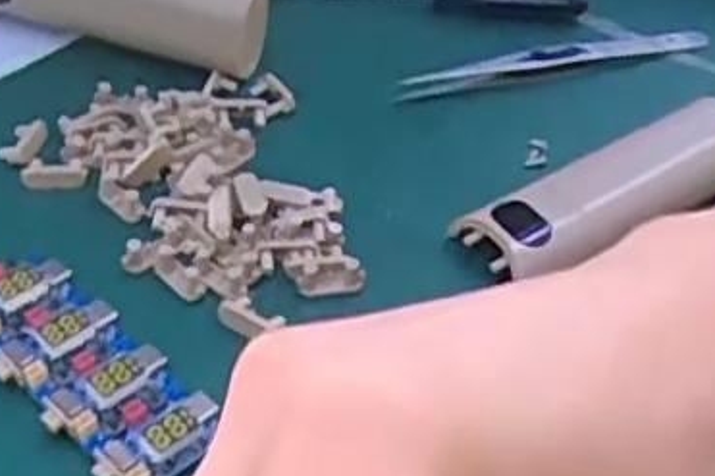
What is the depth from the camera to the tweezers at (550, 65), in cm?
41.1
